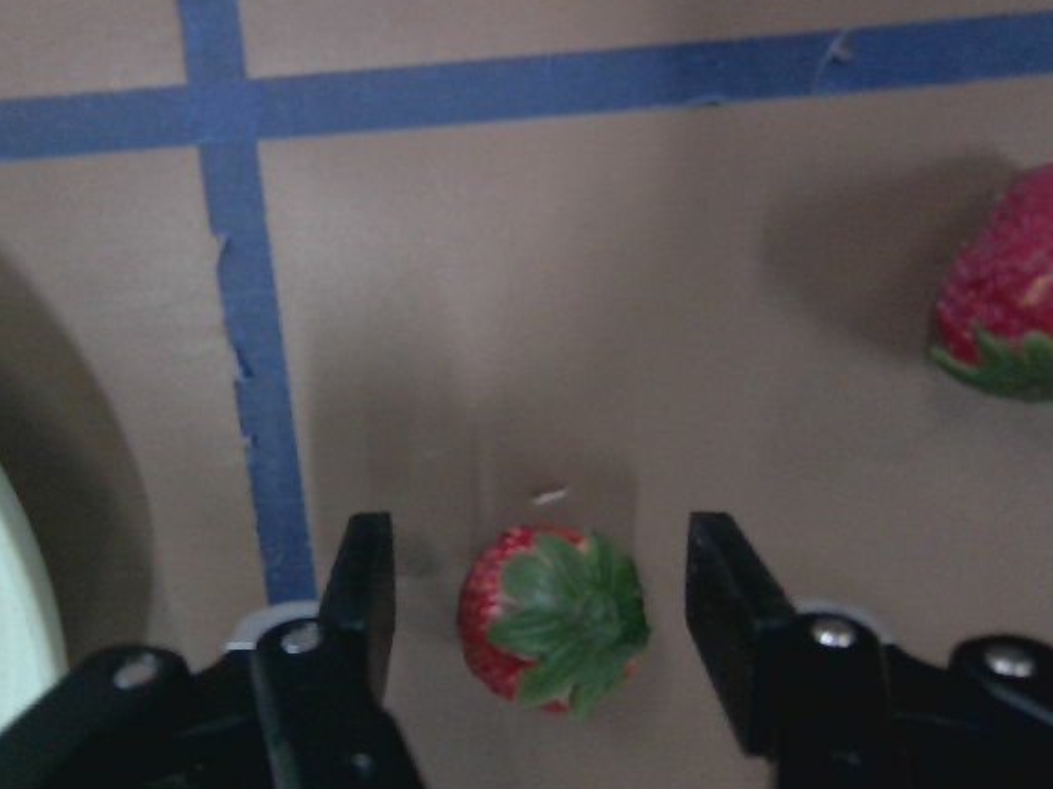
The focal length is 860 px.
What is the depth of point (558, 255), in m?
0.146
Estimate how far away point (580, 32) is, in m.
0.136
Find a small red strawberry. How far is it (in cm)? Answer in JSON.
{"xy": [553, 633], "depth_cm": 13.2}
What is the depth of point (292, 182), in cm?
14.2
